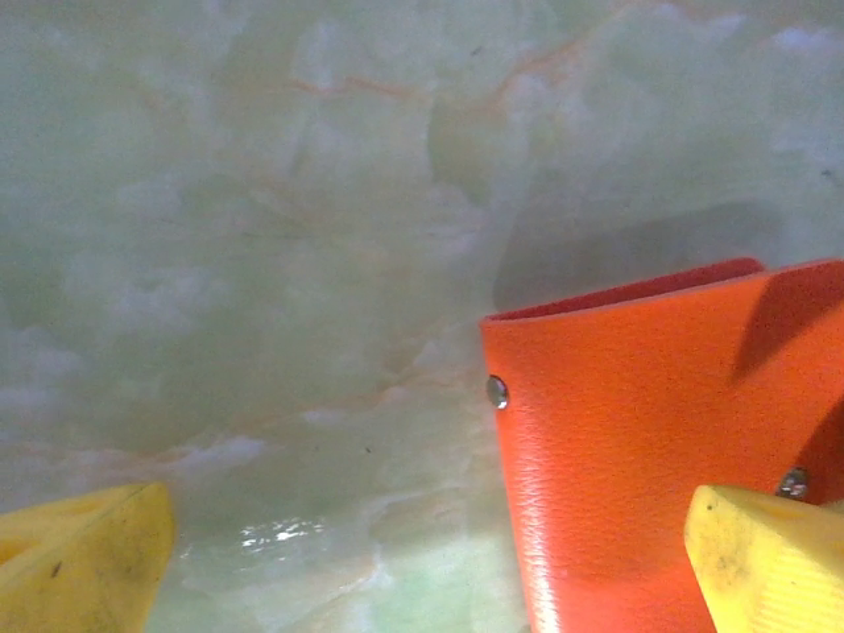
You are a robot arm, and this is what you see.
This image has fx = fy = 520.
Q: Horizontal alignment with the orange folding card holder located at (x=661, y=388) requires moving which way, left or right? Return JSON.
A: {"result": "right"}
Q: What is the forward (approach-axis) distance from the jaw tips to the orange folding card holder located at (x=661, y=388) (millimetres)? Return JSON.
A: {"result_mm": 12}
